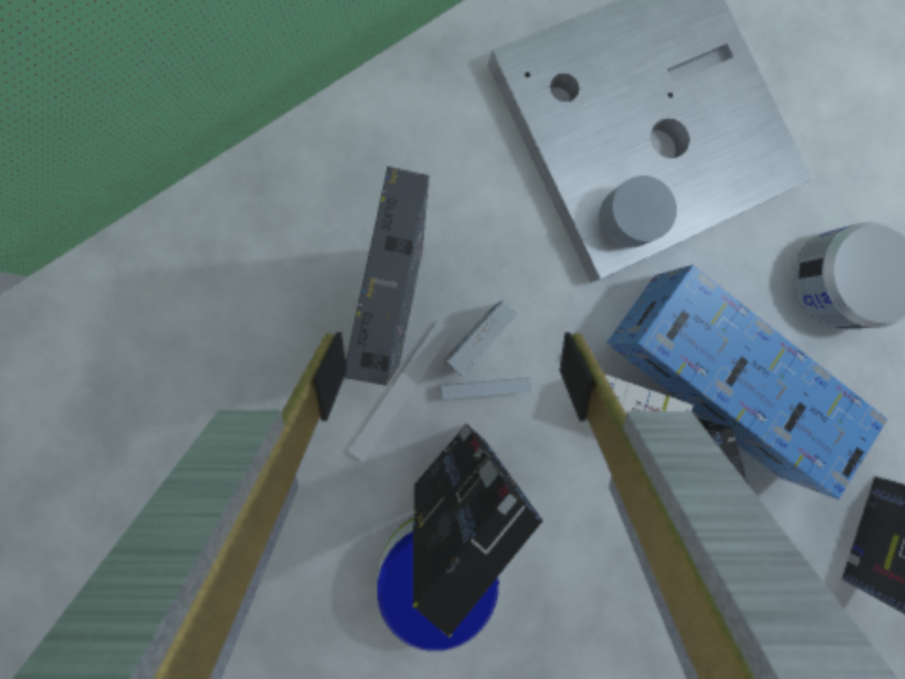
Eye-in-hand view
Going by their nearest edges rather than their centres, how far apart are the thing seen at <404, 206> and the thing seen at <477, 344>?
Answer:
1.3 in
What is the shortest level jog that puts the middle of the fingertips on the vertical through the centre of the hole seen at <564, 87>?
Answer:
9.1 in
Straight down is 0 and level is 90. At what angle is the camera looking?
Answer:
5°
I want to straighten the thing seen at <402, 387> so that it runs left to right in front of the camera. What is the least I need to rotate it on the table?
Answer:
56°
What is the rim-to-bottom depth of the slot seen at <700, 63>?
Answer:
0.3 in
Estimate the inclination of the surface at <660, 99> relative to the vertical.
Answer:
89°
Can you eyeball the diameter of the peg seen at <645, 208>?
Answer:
1.9 in
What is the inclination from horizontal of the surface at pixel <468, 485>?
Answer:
90°
